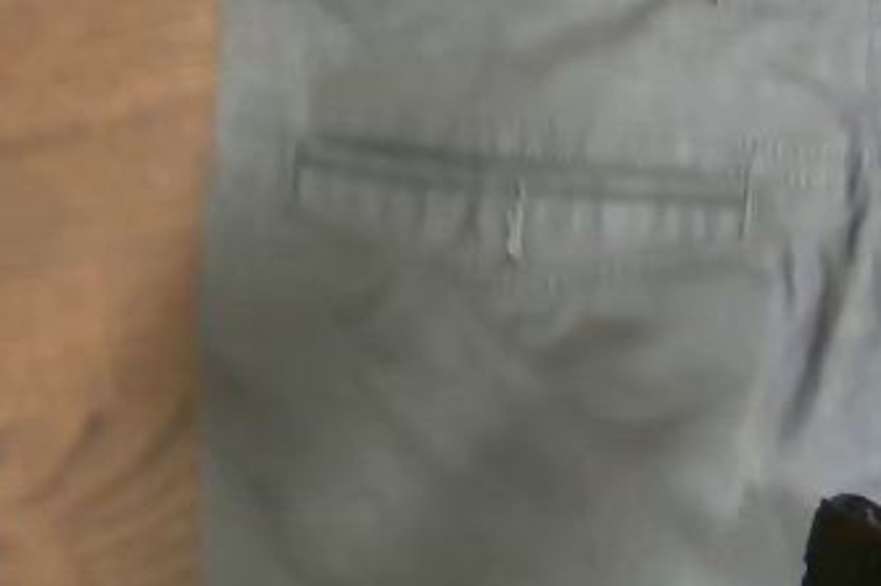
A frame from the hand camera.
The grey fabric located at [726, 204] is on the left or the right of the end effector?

Right

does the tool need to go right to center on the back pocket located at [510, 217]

Yes

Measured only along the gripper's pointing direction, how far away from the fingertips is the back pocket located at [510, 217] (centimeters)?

Approximately 15.9cm

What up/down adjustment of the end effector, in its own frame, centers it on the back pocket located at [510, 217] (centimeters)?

Down: 3.8cm

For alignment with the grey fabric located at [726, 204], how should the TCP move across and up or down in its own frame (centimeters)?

Right: 9.4cm, then down: 3.3cm

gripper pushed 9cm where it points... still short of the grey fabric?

Yes

